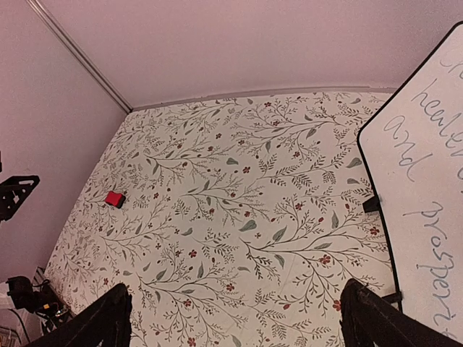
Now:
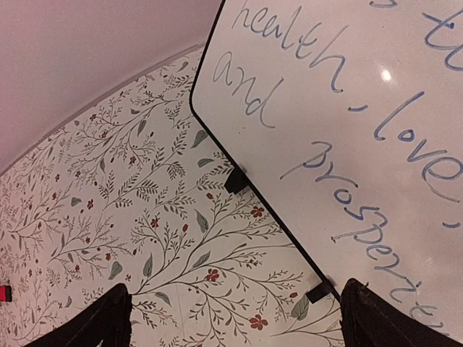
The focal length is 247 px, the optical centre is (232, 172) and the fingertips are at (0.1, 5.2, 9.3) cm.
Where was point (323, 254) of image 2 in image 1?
[406, 274]
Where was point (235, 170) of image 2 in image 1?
[374, 197]
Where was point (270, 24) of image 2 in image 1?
[438, 113]
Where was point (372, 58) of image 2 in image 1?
out of view
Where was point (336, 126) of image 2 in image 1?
[450, 198]
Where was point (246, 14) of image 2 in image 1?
[424, 96]
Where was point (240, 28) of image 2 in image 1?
[417, 104]
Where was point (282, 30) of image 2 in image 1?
[443, 123]
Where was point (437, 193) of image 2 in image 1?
out of view
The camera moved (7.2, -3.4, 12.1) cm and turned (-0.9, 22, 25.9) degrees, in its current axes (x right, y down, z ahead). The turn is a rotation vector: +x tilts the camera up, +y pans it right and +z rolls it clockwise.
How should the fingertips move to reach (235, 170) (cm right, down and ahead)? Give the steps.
Match in image 1: (374, 197)
Lens distortion: too large to triangulate
Estimated depth ≈ 27.4 cm
Right of the camera = (x - centre x) × depth / focal length = (235 - 232) × 27.4 / 247 = 0.3 cm
Down from the camera = (y - centre y) × depth / focal length = (170 - 172) × 27.4 / 247 = -0.2 cm
From the fingertips = (right, down, depth) - fingertips = (0.3, -0.2, 27.4) - (0.1, 5.2, 9.3) = (0.2, -5.4, 18.1) cm
If I closed now, would that point be between the fingertips? no
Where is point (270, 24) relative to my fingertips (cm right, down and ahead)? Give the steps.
Match in image 1: (438, 113)
Lens distortion: too large to triangulate
Estimated depth ≈ 20.4 cm
Right of the camera ≈ 3.5 cm
Down from the camera ≈ -14.1 cm
From the fingertips = (right, down, depth) - fingertips = (3.5, -14.1, 20.4) - (0.1, 5.2, 9.3) = (3.4, -19.3, 11.1) cm
If I closed now, would that point be between the fingertips? no
